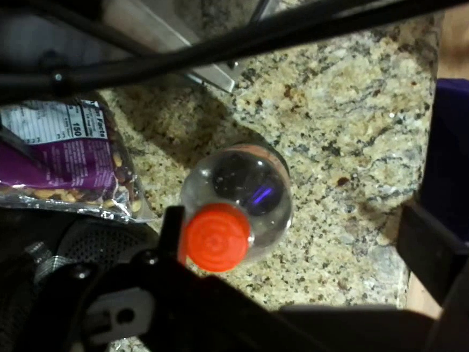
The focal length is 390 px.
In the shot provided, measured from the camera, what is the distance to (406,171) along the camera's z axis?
376 mm

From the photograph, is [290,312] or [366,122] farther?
[366,122]

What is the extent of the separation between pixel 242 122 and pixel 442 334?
0.323 metres

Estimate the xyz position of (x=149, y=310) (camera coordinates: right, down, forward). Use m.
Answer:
(-0.025, 0.040, 0.115)

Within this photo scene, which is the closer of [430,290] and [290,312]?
[290,312]

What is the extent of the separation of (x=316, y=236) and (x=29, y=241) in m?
0.258

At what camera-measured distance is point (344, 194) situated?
0.385 meters

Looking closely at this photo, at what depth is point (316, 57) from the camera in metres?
0.372

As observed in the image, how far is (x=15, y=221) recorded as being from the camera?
0.305 metres

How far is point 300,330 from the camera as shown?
0.086 m

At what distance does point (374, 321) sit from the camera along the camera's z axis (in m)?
0.093

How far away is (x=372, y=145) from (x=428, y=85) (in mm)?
71

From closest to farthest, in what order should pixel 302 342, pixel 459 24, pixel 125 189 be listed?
pixel 302 342, pixel 125 189, pixel 459 24

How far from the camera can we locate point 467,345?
75 millimetres

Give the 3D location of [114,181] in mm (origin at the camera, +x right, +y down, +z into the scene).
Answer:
(-108, 5, 352)

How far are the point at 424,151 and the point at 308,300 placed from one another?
0.184 m

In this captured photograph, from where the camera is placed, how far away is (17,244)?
29.2 centimetres

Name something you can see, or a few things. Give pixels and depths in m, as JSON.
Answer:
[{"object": "countertop", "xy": [342, 149], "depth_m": 0.380}]
